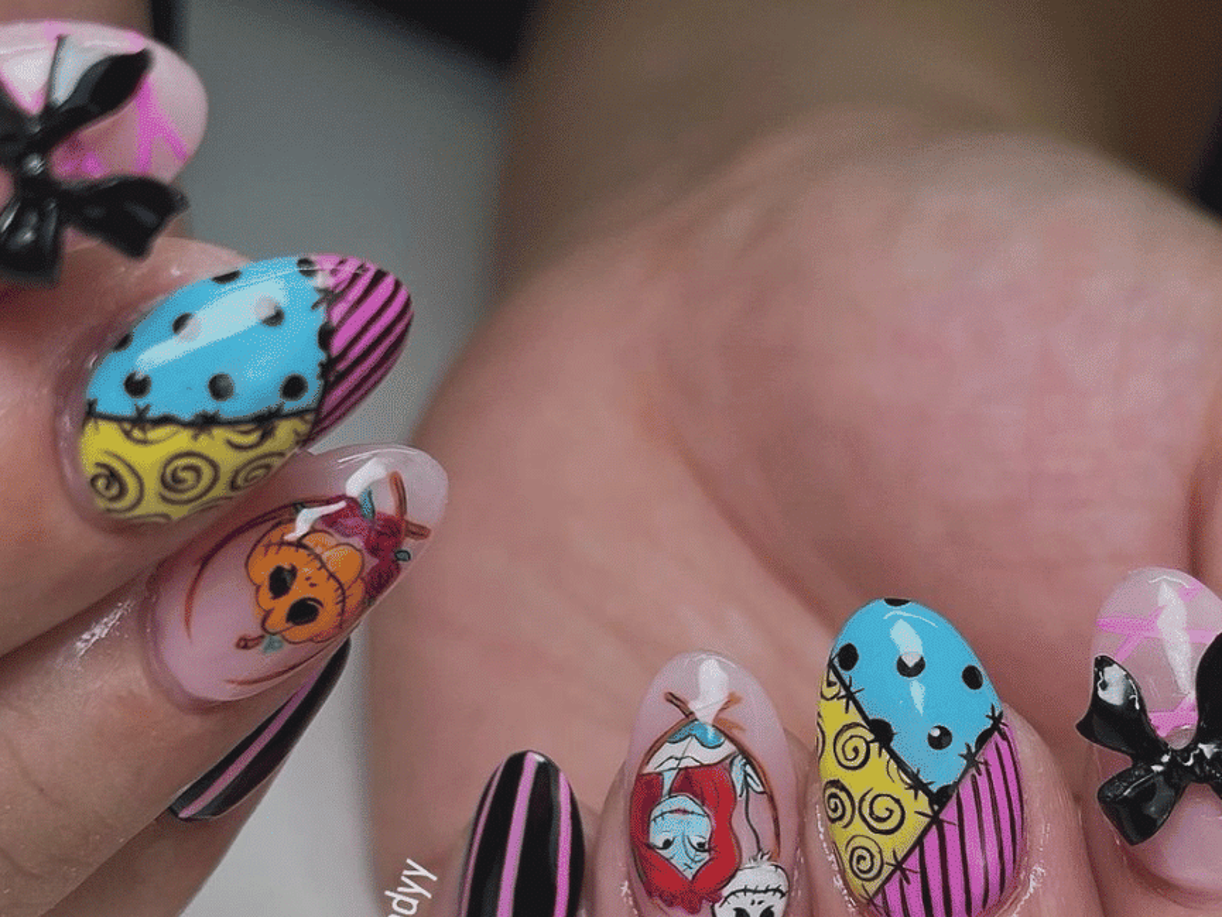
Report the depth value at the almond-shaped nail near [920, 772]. 5.5 inches
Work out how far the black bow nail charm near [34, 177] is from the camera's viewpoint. 4.9 inches
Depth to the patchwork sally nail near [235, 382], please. 5.1 inches
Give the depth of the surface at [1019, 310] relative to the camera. 6.8 inches
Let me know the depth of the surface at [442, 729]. 7.2 inches
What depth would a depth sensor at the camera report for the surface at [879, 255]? 7.2 inches
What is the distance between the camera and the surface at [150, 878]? 6.1 inches
